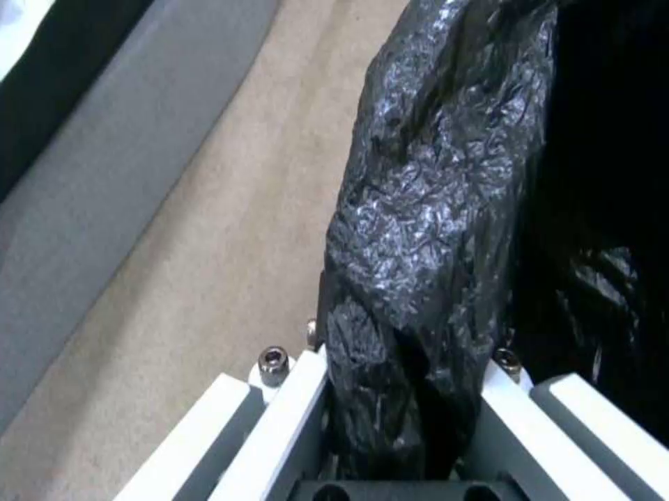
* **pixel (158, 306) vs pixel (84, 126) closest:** pixel (84, 126)
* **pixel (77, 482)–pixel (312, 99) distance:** 0.56 m
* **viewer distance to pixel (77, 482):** 0.43 m
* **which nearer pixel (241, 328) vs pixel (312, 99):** pixel (241, 328)
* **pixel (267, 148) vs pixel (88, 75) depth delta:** 0.18 m
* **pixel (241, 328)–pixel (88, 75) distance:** 0.31 m
